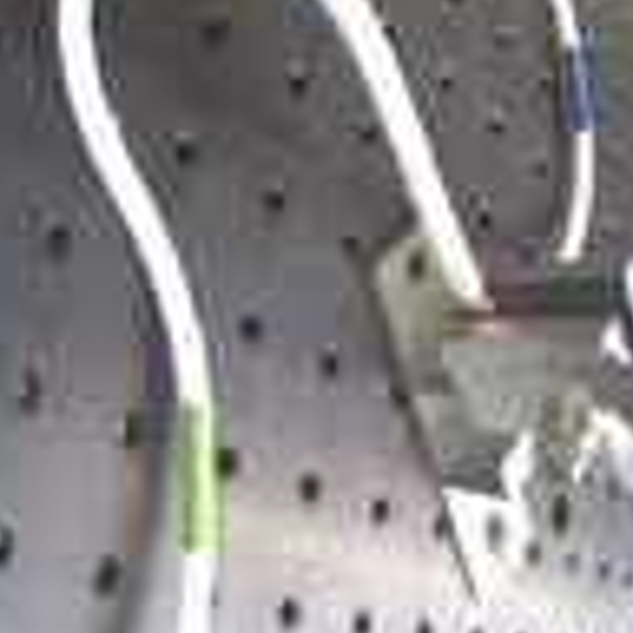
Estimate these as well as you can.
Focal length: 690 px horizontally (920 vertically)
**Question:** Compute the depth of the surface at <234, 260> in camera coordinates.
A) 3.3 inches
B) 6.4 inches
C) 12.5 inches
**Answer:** B) 6.4 inches

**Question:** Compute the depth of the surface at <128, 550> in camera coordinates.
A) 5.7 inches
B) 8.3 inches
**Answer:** A) 5.7 inches

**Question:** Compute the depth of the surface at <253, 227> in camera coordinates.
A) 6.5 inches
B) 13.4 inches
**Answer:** A) 6.5 inches

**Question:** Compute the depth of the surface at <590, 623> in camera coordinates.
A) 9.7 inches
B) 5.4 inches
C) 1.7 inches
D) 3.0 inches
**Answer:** A) 9.7 inches

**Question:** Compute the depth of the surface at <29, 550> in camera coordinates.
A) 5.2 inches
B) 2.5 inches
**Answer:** A) 5.2 inches

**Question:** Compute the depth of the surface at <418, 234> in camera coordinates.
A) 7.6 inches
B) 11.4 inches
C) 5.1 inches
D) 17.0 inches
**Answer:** A) 7.6 inches

